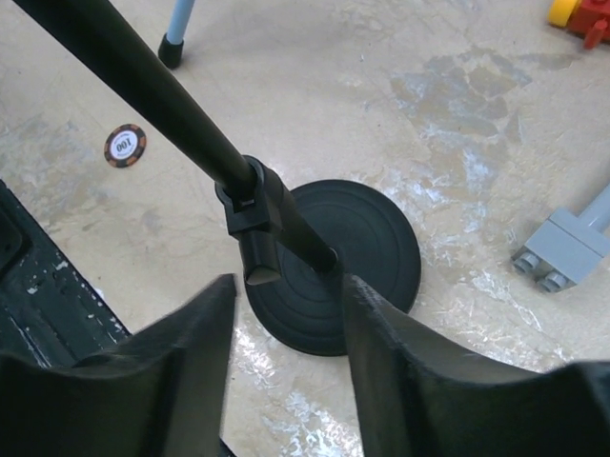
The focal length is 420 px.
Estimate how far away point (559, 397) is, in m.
0.035
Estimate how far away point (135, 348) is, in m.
0.083
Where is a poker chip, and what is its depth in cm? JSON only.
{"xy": [125, 145], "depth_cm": 34.8}
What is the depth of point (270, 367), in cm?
26.9
